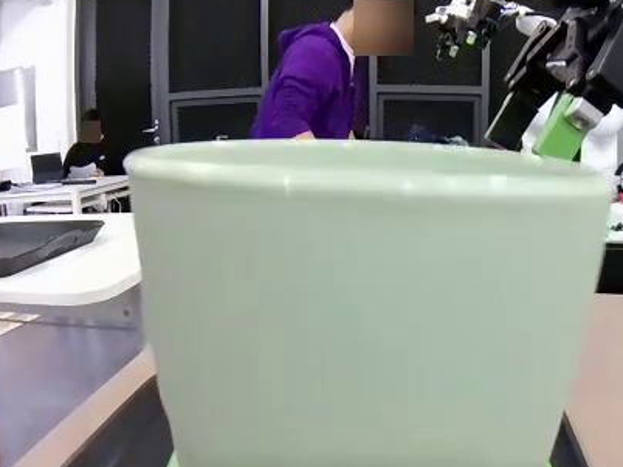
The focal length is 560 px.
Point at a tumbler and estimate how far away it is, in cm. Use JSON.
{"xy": [366, 371], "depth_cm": 7.0}
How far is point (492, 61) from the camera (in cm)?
411.2
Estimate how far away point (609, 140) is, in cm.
151.8
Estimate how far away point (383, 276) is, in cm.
6.5
